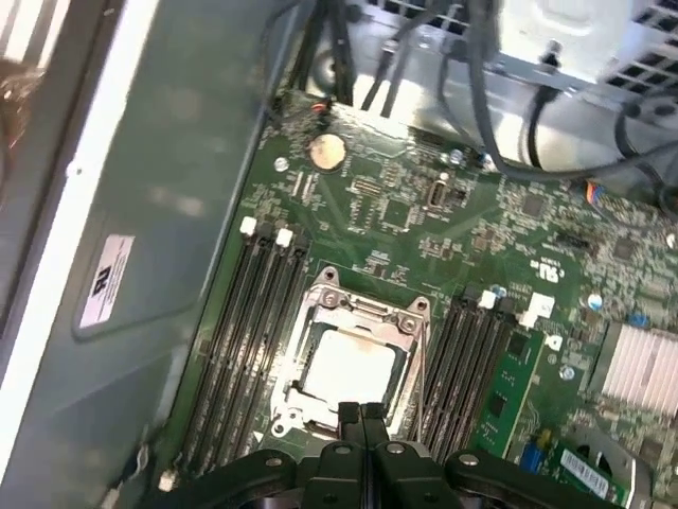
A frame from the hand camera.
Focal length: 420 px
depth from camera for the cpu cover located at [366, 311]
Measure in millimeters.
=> That's 237 millimeters.
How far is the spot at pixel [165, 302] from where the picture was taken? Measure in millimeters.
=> I'd say 189 millimeters.
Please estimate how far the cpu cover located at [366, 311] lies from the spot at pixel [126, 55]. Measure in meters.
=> About 0.173 meters.
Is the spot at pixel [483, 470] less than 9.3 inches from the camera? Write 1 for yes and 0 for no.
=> 1
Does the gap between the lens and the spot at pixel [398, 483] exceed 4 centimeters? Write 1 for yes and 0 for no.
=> 1
